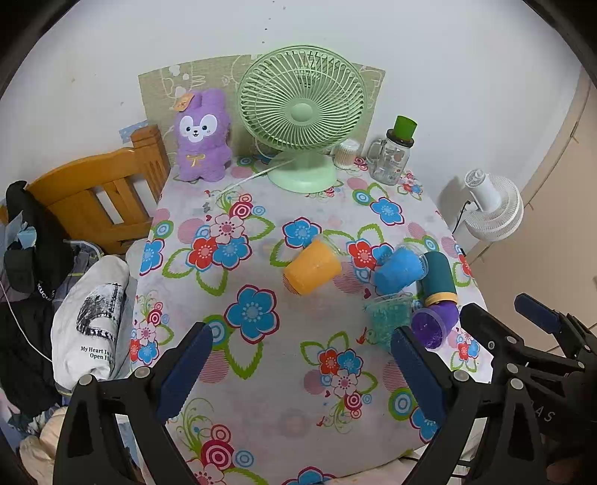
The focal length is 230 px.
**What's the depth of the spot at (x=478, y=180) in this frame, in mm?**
587 mm

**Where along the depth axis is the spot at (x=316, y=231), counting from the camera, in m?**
0.452 m

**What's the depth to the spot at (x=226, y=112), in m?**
0.418 m

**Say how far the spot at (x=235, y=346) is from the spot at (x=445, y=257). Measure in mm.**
412 mm

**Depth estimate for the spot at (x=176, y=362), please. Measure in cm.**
7.6 cm

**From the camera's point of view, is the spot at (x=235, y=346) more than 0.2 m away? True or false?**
true

